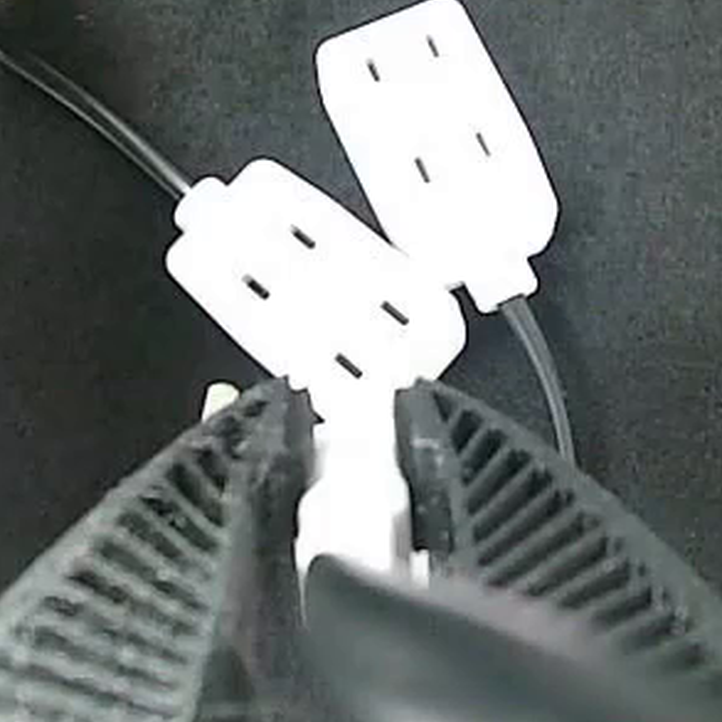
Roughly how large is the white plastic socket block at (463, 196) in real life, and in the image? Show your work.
Actual size ≈ 5.6 cm
Opposite edges: (379, 21), (512, 296)
Size in the image = √((512 - 379)² + (296 - 21)²) = 305 px
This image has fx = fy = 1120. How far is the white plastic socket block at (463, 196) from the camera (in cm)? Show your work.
Depth = focal length · actual size / size in the image = 1120 · 5.6 / 305 = 20.6 cm
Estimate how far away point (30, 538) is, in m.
0.20
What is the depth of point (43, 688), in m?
0.09
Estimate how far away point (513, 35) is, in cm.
22.2
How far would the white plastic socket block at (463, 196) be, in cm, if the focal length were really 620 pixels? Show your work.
Depth = focal length · actual size / size in the image = 620 · 5.6 / 305 = 11.4 cm
